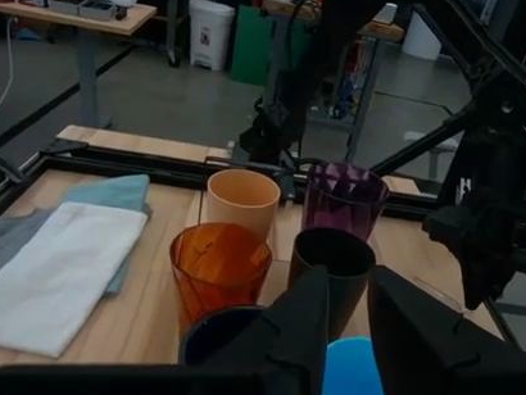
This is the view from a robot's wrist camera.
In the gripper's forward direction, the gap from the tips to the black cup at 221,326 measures 7.8 inches.
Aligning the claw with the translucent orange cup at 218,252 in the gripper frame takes 4.3 inches to the left and 4.8 inches down.
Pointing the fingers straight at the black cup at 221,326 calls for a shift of 3.6 inches to the left and 5.9 inches down.
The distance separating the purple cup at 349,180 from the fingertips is 14.9 inches.
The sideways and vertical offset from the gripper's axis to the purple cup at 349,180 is 1.0 inches to the right and 2.7 inches down.
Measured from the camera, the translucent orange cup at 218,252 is 16.5 inches away.
